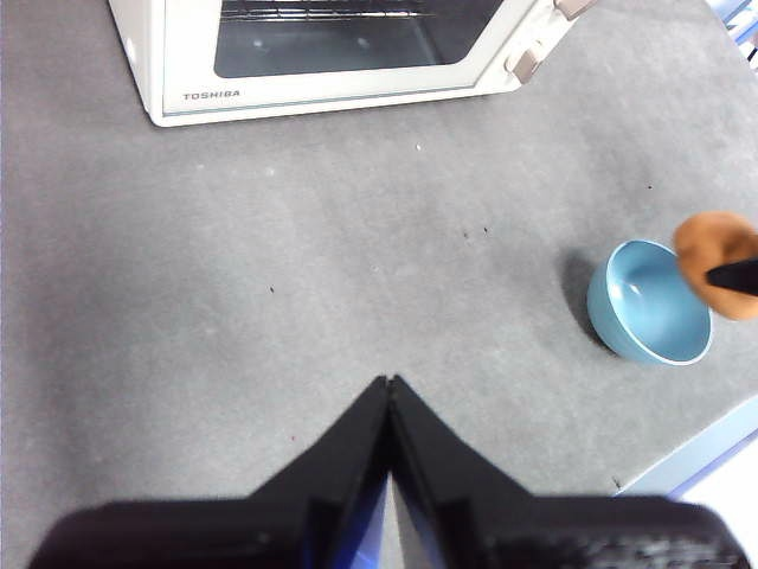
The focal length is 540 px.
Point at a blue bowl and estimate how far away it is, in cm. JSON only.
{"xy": [648, 317], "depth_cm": 53.2}
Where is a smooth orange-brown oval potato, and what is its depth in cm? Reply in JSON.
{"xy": [712, 240], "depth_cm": 39.0}
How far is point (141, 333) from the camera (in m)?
0.365
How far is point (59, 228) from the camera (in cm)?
37.2
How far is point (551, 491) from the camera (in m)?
0.431
